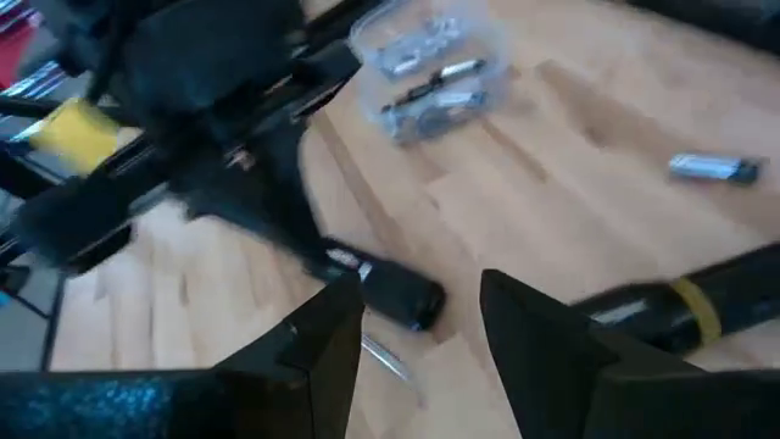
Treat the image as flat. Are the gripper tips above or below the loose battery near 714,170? Below
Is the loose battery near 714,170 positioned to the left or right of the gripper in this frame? Right
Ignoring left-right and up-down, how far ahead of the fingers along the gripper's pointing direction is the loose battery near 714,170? 16.4 cm
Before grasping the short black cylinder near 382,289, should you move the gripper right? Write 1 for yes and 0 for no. 0
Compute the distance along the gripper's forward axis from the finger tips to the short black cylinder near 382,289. 16.8 cm
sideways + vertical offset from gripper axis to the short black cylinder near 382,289 Left: 1.5 cm, then down: 10.0 cm
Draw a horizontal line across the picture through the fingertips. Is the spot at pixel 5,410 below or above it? Below
